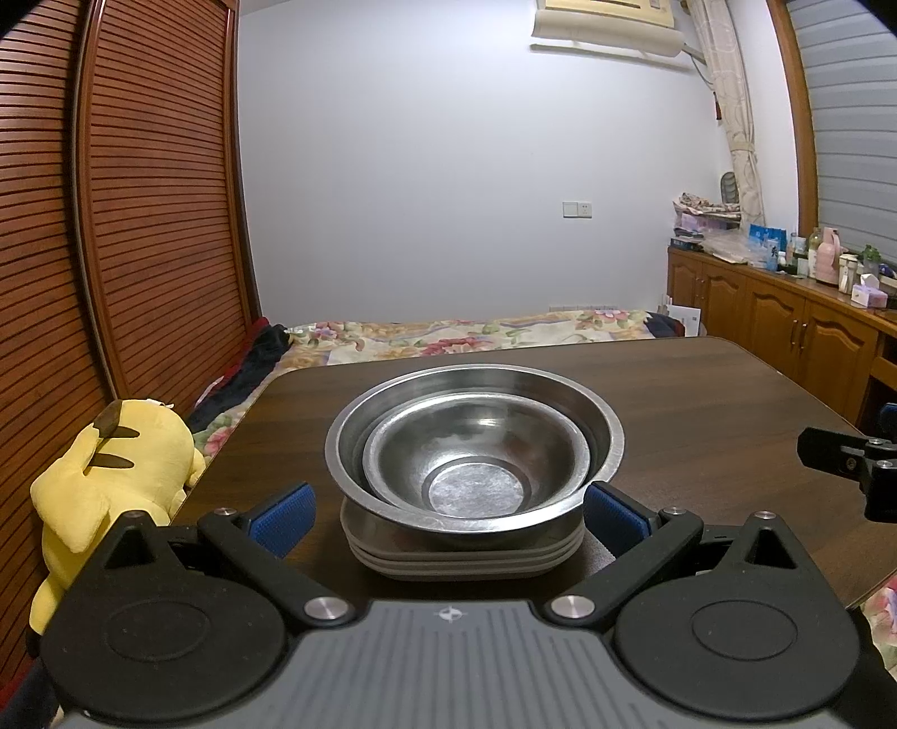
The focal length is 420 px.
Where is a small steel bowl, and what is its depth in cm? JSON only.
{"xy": [453, 454], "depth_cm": 29.5}
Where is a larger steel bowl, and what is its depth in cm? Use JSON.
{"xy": [590, 414], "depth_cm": 26.0}
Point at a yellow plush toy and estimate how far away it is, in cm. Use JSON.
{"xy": [135, 456], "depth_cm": 54.9}
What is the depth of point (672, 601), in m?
0.057
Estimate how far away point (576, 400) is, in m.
0.278
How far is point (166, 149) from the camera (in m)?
0.765
